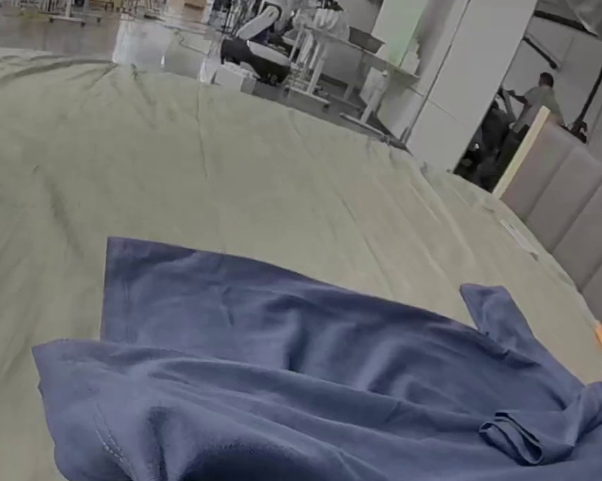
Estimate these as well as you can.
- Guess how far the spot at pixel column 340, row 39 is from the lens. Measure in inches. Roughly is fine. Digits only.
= 150
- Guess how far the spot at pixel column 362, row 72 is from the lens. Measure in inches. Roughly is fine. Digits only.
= 200
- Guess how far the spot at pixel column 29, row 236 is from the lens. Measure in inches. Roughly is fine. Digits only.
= 11
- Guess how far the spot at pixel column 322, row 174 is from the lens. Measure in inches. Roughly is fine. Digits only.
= 27
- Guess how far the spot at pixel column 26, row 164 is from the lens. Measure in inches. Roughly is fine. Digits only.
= 14
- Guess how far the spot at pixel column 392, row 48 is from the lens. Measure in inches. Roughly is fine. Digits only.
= 152
